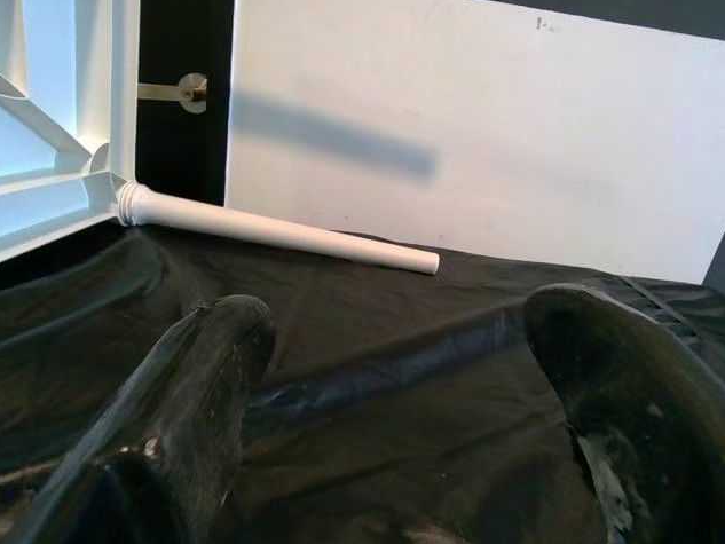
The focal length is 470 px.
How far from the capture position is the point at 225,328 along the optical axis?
0.257 feet

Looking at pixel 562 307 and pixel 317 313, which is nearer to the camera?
pixel 562 307

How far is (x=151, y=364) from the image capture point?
6.8 cm

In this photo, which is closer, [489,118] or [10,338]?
[10,338]

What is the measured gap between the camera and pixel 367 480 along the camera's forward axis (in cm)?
22.7

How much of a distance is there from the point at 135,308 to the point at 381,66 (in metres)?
0.49

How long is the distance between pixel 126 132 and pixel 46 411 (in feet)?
1.18

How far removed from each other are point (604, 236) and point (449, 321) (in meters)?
0.44

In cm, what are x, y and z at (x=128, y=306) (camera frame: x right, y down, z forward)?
(-17.6, 2.6, 34.9)

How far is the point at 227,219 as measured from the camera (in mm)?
519

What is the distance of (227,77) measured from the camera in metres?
0.68

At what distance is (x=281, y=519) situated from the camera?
19.8cm

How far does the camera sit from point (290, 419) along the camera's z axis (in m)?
0.26

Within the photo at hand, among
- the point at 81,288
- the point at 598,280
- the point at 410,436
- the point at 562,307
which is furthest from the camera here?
the point at 598,280

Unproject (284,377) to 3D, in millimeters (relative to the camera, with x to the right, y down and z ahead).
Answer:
(-50, 68, 299)

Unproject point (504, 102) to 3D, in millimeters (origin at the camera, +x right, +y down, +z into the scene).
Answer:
(208, -249, 672)

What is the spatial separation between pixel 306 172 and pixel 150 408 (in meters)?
0.67

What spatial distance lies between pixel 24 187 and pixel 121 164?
141mm

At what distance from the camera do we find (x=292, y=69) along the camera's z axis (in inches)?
26.25

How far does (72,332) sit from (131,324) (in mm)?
36

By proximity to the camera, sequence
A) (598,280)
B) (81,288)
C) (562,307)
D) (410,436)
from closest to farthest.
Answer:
(562,307) → (410,436) → (81,288) → (598,280)

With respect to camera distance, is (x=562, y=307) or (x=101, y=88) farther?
(x=101, y=88)

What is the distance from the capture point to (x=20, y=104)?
0.34 m
